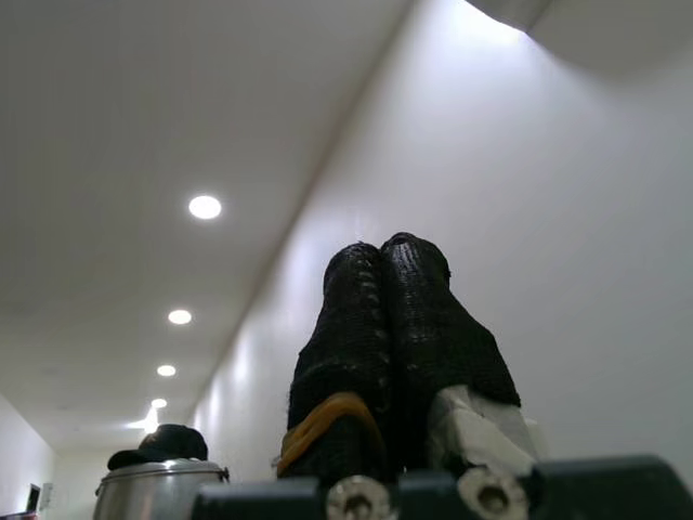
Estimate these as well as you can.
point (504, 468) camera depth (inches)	3
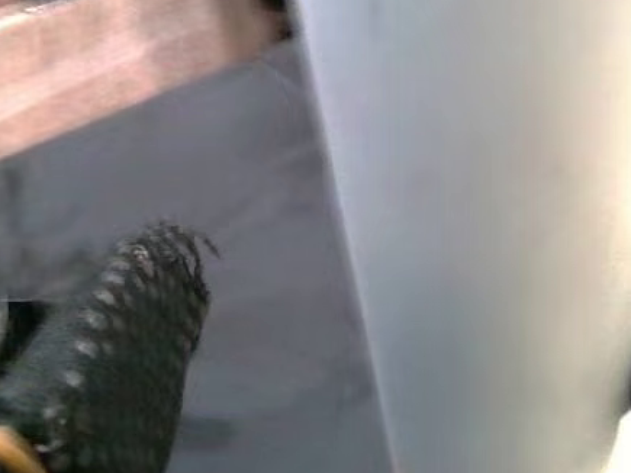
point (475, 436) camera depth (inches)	3
